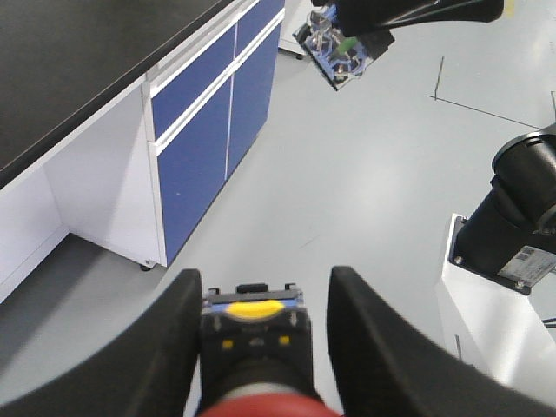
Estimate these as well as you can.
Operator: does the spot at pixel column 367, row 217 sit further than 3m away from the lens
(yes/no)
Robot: no
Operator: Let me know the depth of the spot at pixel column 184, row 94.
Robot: approx. 0.95m
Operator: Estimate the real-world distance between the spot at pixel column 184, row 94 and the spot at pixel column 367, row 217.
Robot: approx. 0.90m
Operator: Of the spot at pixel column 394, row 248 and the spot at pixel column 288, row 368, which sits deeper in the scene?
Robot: the spot at pixel column 394, row 248
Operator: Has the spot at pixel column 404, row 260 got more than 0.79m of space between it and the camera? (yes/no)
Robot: yes
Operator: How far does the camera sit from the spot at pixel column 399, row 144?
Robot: approx. 1.91m
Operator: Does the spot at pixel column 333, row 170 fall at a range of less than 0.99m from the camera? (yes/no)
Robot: no
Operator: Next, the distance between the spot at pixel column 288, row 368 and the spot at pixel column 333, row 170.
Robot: approx. 1.67m
